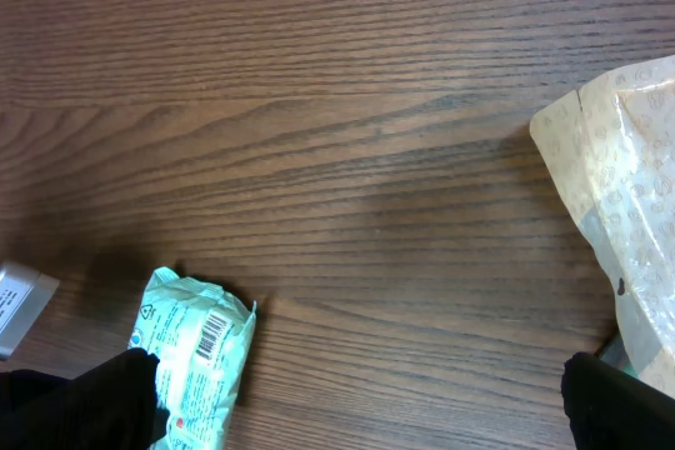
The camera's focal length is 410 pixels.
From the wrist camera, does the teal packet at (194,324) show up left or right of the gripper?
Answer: left
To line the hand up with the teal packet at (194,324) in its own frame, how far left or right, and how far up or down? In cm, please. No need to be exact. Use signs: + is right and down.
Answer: -10, 8
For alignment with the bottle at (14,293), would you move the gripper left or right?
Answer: left
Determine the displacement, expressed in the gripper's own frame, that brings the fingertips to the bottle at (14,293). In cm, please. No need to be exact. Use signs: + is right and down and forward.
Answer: -17, 4, 9
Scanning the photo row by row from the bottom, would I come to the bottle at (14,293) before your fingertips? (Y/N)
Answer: N
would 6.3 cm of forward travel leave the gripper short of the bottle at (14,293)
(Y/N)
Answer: Y
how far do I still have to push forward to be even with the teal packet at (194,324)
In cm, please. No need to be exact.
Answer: 12
